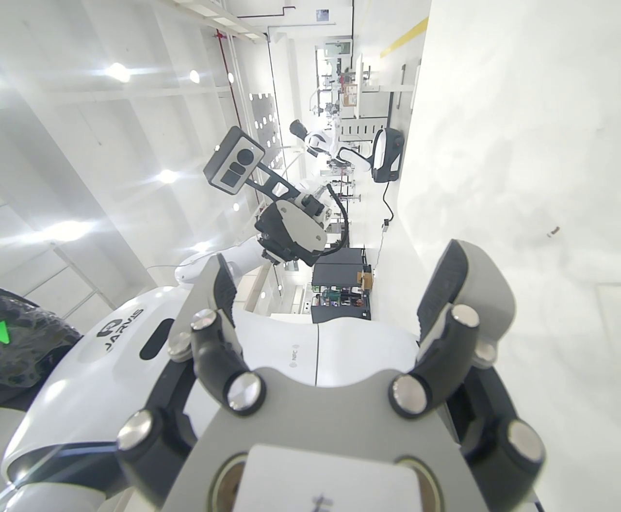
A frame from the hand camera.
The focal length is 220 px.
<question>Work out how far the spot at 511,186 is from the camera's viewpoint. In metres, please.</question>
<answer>The camera is 0.225m from the spot at 511,186.</answer>
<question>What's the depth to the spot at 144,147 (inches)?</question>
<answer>Looks like 164.9in.</answer>
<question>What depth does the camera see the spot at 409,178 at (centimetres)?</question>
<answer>It's about 55.6cm away.</answer>
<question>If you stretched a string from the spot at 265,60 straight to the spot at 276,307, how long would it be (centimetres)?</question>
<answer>Straight line: 714.8cm.</answer>
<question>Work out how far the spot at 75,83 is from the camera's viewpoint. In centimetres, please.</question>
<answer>320.5cm from the camera.</answer>
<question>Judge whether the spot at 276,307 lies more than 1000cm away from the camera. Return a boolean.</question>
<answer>False</answer>
